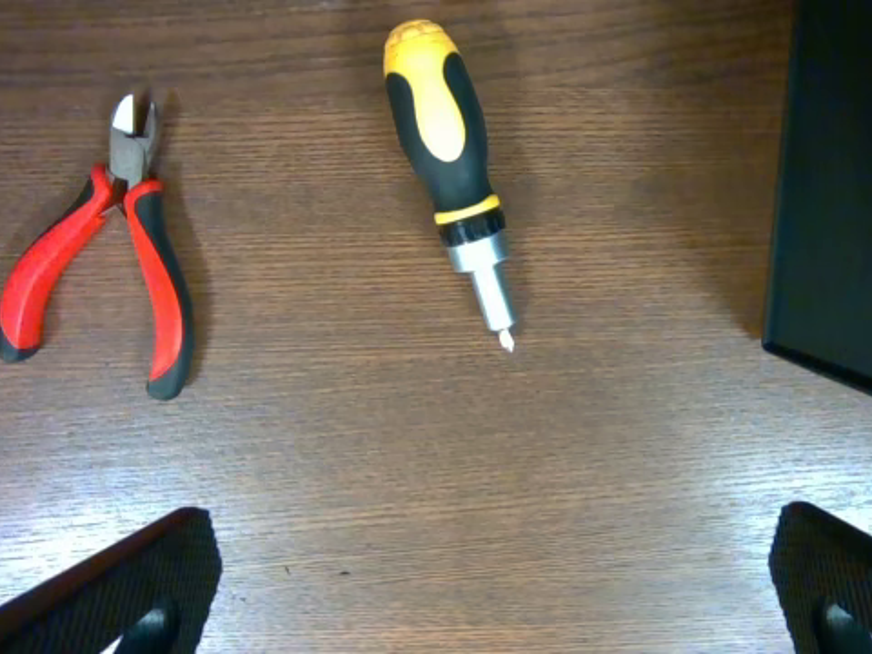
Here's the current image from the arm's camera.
- From the tips of the fingers, how far forward along the approach axis is the screwdriver seen at [438, 120]?
- That'd be 13.3 cm.
- The screwdriver seen at [438, 120]: lateral and vertical shift needed to align the TCP?
- 1.9 cm to the left and 4.8 cm up.
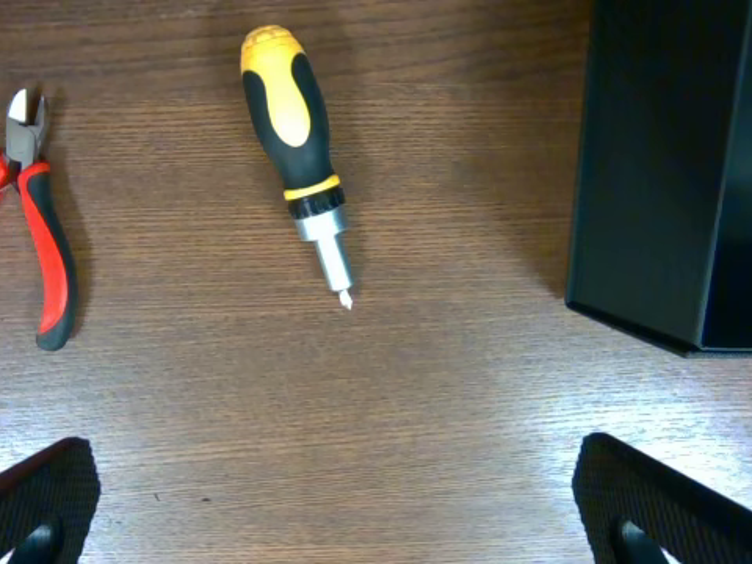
- From the tips of the fingers, how far forward along the approach axis is the box seen at [705, 263]?
- That'd be 7.3 cm.
- The box seen at [705, 263]: lateral and vertical shift needed to align the TCP?
- 11.4 cm to the right and 0.9 cm up.
